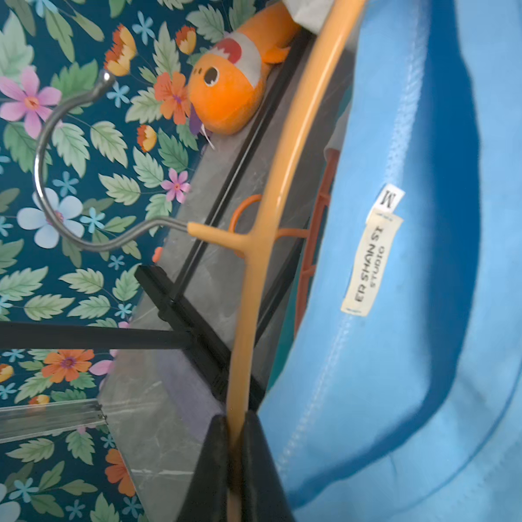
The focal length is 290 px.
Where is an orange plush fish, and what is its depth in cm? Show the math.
Position in the image: (226, 84)
Endpoints: (208, 51), (265, 83)
Apparent size = √((265 − 208)² + (83 − 51)²) = 65 px
True size ≈ 8.8 cm
Depth = focal length × true size ÷ apparent size = 290 × 8.8 ÷ 65 = 39.3 cm
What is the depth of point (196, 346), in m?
0.395
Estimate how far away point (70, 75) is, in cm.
38.5
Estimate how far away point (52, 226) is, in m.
0.444
